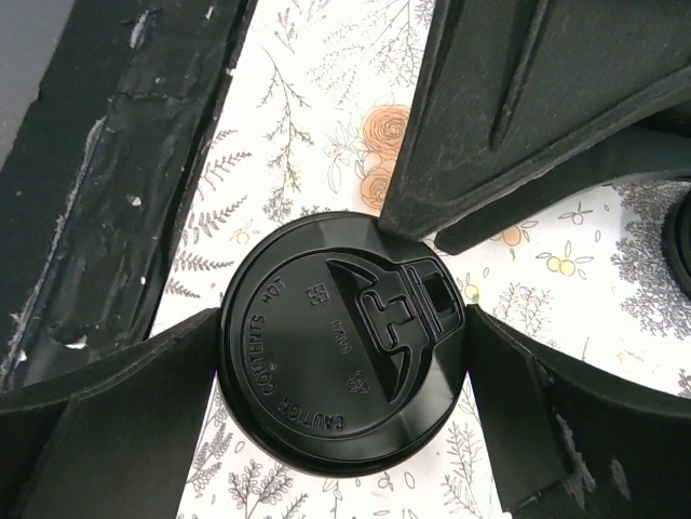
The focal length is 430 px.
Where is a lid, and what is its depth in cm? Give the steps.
Position in the image: (341, 372)
Edge pixels: (342, 213), (342, 476)
Apparent span = 476 − 213 = 263 px
True span ≈ 8.0 cm
Distance = focal length × true span ÷ apparent span = 430 × 8.0 ÷ 263 = 13.1 cm
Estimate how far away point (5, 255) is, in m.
0.262
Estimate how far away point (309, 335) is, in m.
0.129
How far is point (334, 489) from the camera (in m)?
0.224
